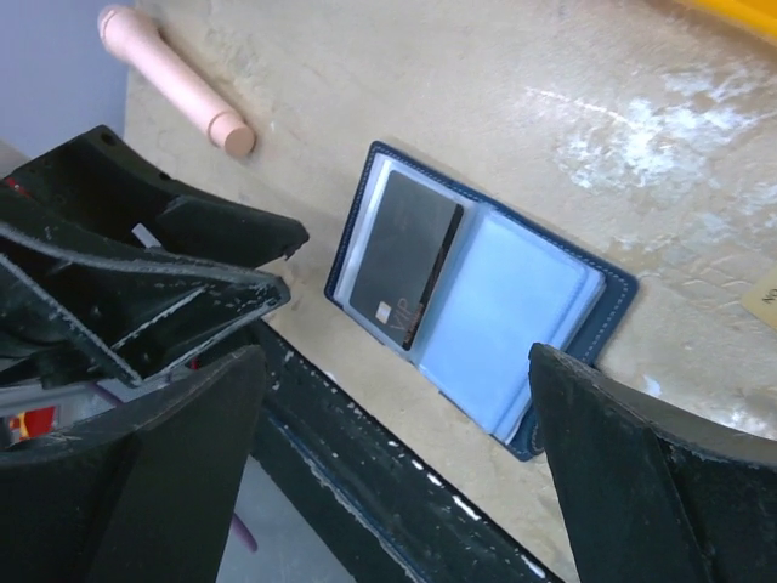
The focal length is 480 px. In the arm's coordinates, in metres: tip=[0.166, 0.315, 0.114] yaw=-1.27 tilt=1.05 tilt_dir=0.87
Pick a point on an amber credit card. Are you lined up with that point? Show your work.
Amber credit card: pixel (759, 300)
Spot straight below the gripper: (530, 331)
Error right in the picture ≈ 0.082 m
Error up in the picture ≈ 0.017 m
Picture right, in the arm's axes = (cos(yaw), sin(yaw)) = (cos(-1.27), sin(-1.27)) = (0.296, -0.955)
Picture up, in the arm's axes = (-sin(yaw), cos(yaw)) = (0.955, 0.296)
Move = error right × picture right + error up × picture up = 0.082 × (0.296, -0.955) + 0.017 × (0.955, 0.296) = (0.041, -0.073) m
Goal = tip + move = (0.166, 0.315) + (0.041, -0.073) = (0.207, 0.242) m
Distance to move = √(0.041² + (-0.073)²) = 0.084 m
Lined up (within 0.02 m)? 0.084 ≥ 0.02, so no
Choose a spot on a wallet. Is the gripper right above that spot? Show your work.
Wallet: pixel (449, 276)
Spot straight below the gripper: (530, 331)
Error right in the picture ≈ -0.043 m
Error up in the picture ≈ 0.024 m
Picture right, in the arm's axes = (cos(yaw), sin(yaw)) = (cos(-1.27), sin(-1.27)) = (0.296, -0.955)
Picture up, in the arm's axes = (-sin(yaw), cos(yaw)) = (0.955, 0.296)
Move = error right × picture right + error up × picture up = -0.043 × (0.296, -0.955) + 0.024 × (0.955, 0.296) = (0.010, 0.048) m
Goal = tip + move = (0.166, 0.315) + (0.010, 0.048) = (0.176, 0.363) m
Distance to move = √(0.010² + 0.048²) = 0.049 m
Lined up (within 0.02 m)? 0.049 ≥ 0.02, so no
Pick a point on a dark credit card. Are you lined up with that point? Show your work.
Dark credit card: pixel (417, 224)
Spot straight below the gripper: (530, 331)
Error right in the picture ≈ -0.063 m
Error up in the picture ≈ 0.051 m
Picture right, in the arm's axes = (cos(yaw), sin(yaw)) = (cos(-1.27), sin(-1.27)) = (0.296, -0.955)
Picture up, in the arm's axes = (-sin(yaw), cos(yaw)) = (0.955, 0.296)
Move = error right × picture right + error up × picture up = -0.063 × (0.296, -0.955) + 0.051 × (0.955, 0.296) = (0.030, 0.075) m
Goal = tip + move = (0.166, 0.315) + (0.030, 0.075) = (0.196, 0.390) m
Distance to move = √(0.030² + 0.075²) = 0.081 m
Lined up (within 0.02 m)? 0.081 ≥ 0.02, so no
